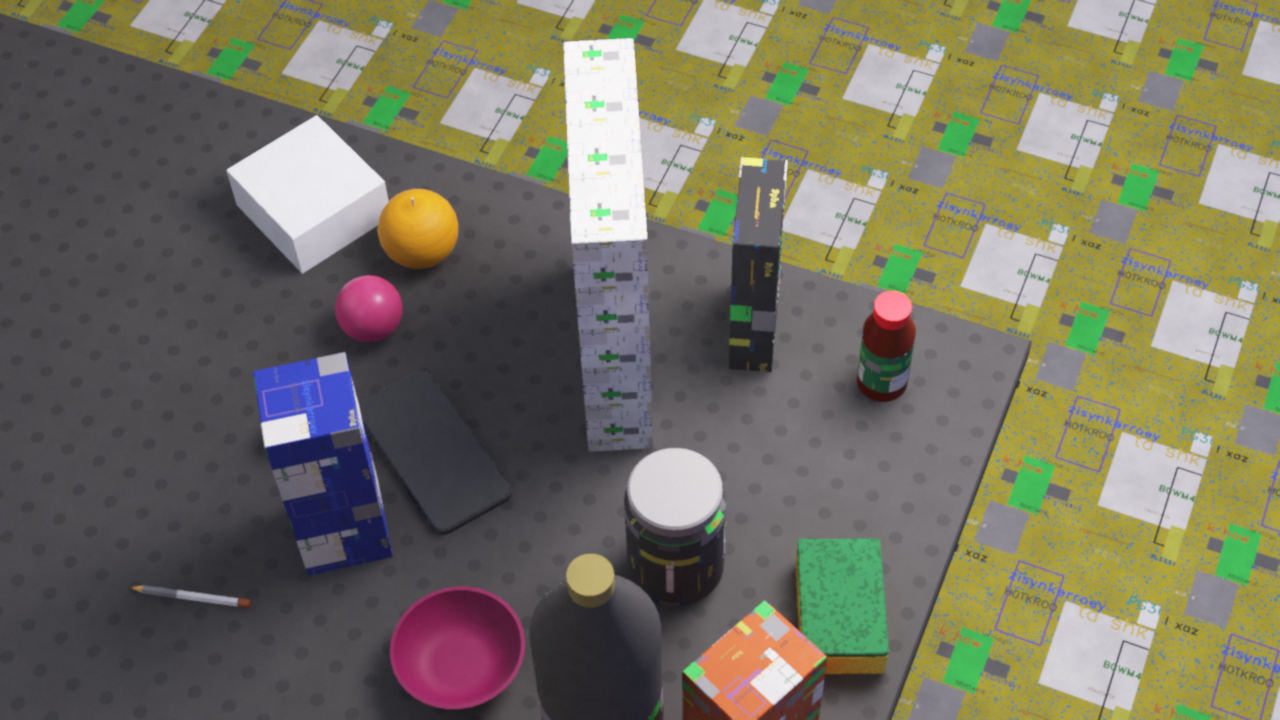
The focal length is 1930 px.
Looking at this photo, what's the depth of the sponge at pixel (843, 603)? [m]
1.51

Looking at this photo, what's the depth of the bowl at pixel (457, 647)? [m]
1.53

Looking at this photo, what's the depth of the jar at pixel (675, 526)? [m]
1.45

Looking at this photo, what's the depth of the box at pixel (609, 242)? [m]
1.40

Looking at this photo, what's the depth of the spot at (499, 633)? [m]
1.53

